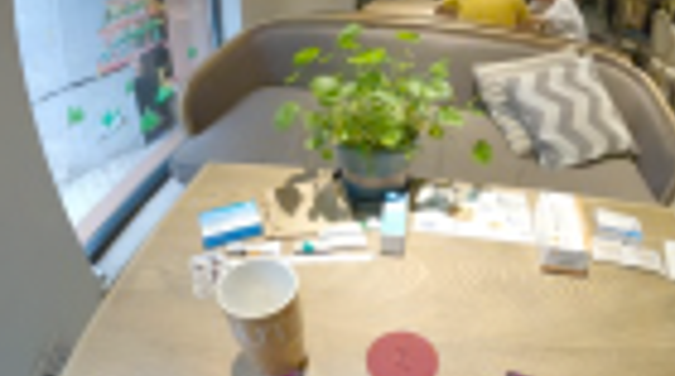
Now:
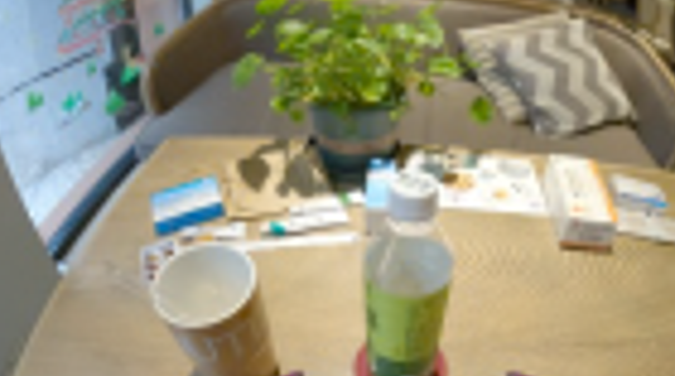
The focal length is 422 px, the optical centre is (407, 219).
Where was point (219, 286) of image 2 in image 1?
[266, 290]
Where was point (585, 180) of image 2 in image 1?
[567, 215]
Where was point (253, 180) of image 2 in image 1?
[287, 206]
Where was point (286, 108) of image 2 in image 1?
[318, 148]
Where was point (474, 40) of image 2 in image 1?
[488, 76]
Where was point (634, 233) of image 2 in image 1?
[608, 260]
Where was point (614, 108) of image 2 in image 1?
[615, 142]
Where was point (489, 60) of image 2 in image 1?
[500, 94]
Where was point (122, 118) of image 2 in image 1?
[150, 131]
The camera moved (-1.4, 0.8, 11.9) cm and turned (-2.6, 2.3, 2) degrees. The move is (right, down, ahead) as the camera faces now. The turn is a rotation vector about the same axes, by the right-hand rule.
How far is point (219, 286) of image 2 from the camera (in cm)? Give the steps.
In image 1: (266, 290)
Lens distortion: too large to triangulate
Depth by eye ~ 33.9 cm
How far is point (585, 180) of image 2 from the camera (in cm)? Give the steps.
In image 1: (567, 215)
Lens distortion: too large to triangulate
Depth by eye ~ 57.7 cm
